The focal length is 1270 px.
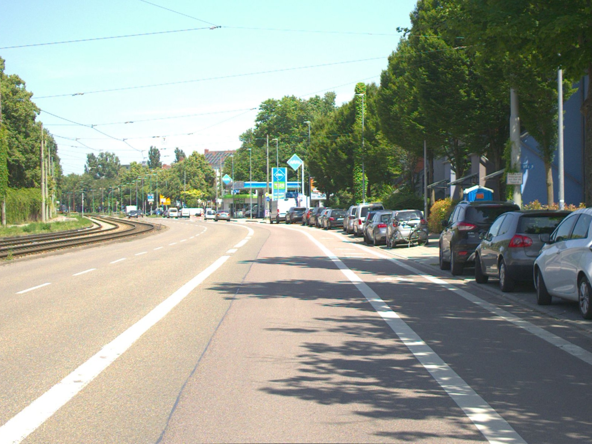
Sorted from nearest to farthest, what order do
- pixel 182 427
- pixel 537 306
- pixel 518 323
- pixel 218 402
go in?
1. pixel 182 427
2. pixel 218 402
3. pixel 518 323
4. pixel 537 306

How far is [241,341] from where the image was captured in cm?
1448

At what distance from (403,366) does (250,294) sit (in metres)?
9.50

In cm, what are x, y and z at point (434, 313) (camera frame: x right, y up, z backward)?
(207, -136, -1898)

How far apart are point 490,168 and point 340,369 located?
167 ft

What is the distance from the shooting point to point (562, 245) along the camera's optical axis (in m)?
19.5

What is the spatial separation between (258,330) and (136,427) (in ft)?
22.5

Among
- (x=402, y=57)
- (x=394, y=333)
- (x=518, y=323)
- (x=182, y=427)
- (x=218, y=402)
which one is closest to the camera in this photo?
(x=182, y=427)

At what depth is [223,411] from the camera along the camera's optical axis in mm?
9375

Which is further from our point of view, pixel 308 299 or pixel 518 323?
pixel 308 299

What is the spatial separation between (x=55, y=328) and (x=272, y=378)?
5.62 m

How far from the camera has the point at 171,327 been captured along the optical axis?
15884mm

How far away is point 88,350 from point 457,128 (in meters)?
44.4

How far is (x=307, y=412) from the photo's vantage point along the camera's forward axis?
9.46 m

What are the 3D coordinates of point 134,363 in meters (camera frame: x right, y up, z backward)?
(-1.56, -1.37, -12.29)

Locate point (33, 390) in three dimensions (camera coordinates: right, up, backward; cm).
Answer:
(-218, -139, -1053)

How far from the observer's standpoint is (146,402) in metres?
9.85

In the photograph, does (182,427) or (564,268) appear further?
(564,268)

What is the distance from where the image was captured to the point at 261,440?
836 centimetres

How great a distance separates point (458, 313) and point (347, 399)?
8.95 m

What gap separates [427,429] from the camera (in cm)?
898

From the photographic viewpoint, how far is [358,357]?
13.1 metres

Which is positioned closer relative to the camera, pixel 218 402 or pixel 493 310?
pixel 218 402
